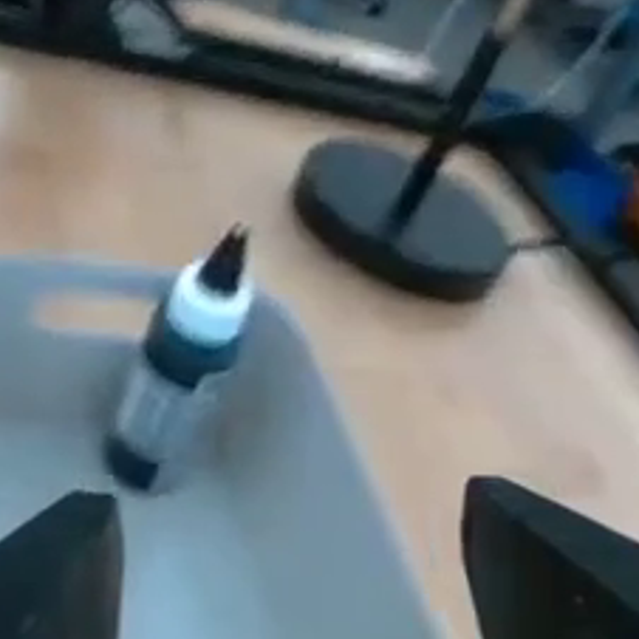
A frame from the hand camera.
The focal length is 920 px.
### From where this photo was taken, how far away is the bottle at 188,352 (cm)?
32.2 cm.

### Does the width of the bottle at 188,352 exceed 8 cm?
Nope.

